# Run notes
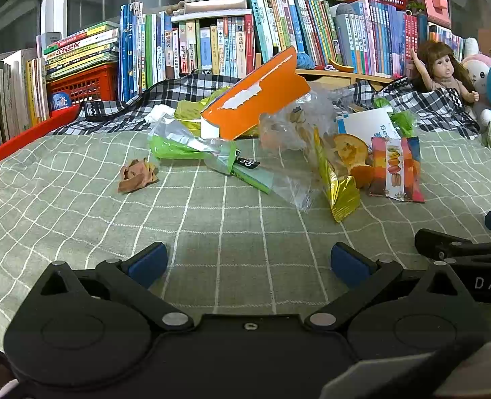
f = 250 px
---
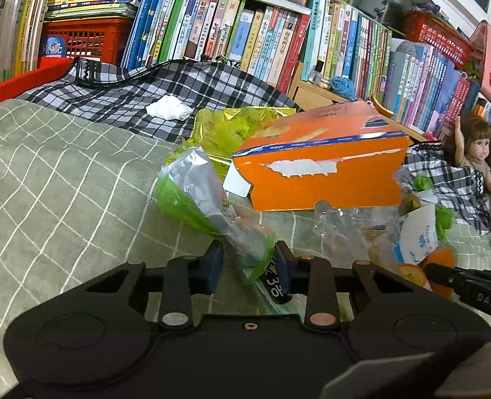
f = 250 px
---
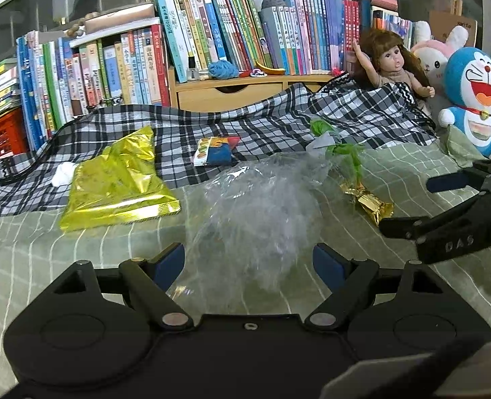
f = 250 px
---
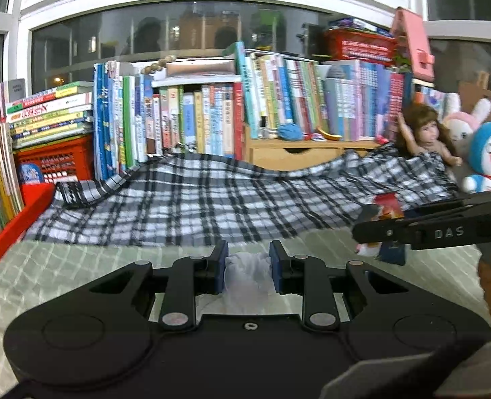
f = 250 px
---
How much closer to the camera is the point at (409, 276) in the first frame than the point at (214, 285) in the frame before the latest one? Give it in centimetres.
12.1

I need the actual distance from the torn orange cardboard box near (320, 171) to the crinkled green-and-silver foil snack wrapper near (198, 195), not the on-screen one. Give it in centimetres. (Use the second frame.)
9.0

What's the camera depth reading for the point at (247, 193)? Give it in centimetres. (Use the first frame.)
22.0

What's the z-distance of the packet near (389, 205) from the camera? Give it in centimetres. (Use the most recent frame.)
21.0

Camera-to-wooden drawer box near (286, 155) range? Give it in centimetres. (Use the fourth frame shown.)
60.7

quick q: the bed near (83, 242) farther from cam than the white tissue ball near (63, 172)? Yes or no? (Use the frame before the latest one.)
no

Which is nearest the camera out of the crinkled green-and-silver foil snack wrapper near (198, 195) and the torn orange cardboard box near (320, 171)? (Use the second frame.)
crinkled green-and-silver foil snack wrapper

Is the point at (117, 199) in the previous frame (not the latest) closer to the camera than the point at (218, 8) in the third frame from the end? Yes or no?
yes

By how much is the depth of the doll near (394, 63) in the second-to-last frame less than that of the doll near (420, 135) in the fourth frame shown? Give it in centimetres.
10.9

